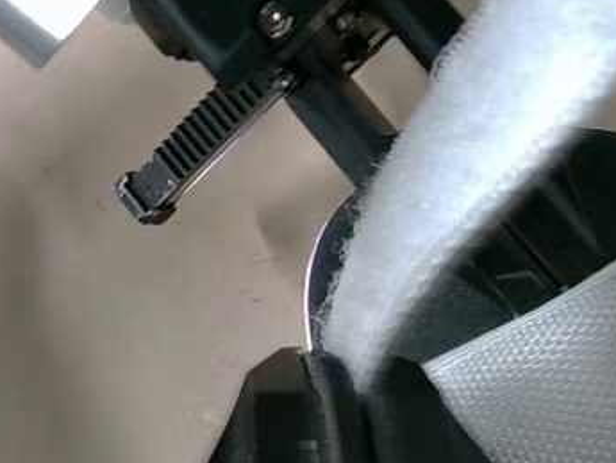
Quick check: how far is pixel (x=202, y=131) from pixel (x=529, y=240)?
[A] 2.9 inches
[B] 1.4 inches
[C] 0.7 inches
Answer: A
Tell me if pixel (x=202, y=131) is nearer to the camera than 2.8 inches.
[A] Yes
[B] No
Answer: B
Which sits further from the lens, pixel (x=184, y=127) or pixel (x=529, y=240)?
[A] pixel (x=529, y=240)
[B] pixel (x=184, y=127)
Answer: B
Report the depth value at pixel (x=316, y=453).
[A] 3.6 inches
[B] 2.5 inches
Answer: B
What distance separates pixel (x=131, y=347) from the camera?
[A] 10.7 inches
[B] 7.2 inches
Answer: B
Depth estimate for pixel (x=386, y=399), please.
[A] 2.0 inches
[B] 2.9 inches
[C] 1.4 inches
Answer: B
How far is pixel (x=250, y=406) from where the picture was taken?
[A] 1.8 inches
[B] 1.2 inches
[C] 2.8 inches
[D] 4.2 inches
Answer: C
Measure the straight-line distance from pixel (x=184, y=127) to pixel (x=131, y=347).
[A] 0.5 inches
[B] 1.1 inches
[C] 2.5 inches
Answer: C
